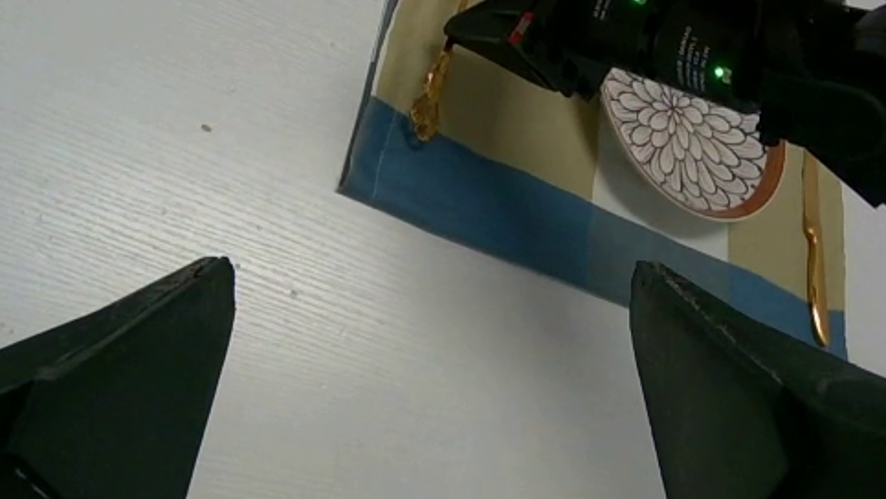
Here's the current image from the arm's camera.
Input: I'm aiming for the placemat @ column 527, row 178: left or right from here?
A. right
B. left
Output: A
Input: How far ahead of the fingertips is the placemat @ column 527, row 178, measured along the gripper's pointing direction?
A. 832 mm
B. 133 mm
C. 245 mm
D. 451 mm
Output: C
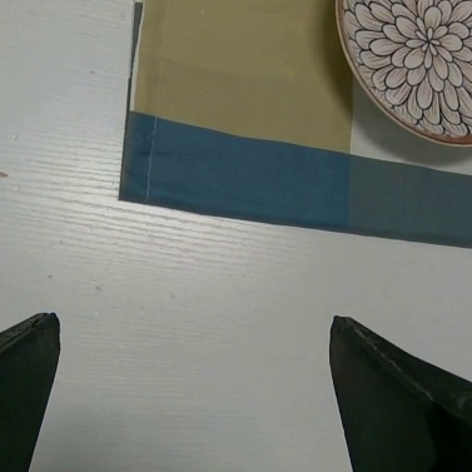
Input: I'm aiming for the placemat @ column 253, row 128: left or right from here?
A. left
B. right
Output: B
Input: How far ahead of the fingertips is the round patterned plate @ column 448, row 44, measured along the gripper's pointing direction?
A. 533 mm
B. 346 mm
Output: B
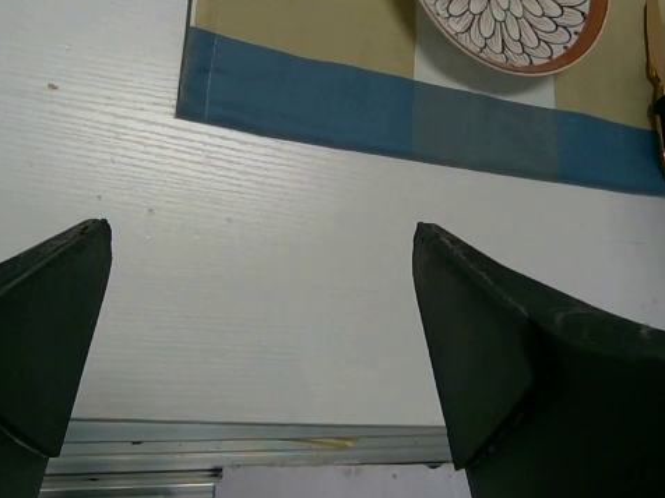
Input: I'm aiming for the placemat @ column 312, row 48: left or right from here?
A. left
B. right
Output: B
Input: How far ahead of the fingertips is the placemat @ column 312, row 48, measured along the gripper's pointing direction?
A. 257 mm
B. 491 mm
Output: A
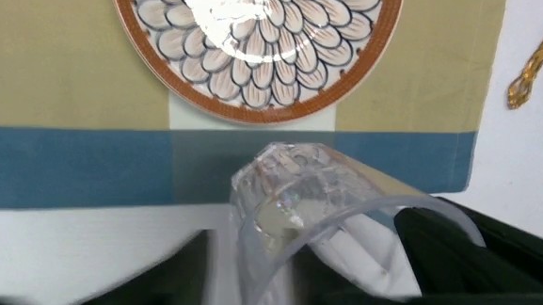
Input: I'm aiming for the gold fork @ column 519, row 90: left or right from here?
A. left
B. right
Output: B
Input: How far ahead of the fingertips is the gold fork @ column 519, row 90, measured along the gripper's pointing direction?
A. 224 mm
B. 123 mm
Output: A
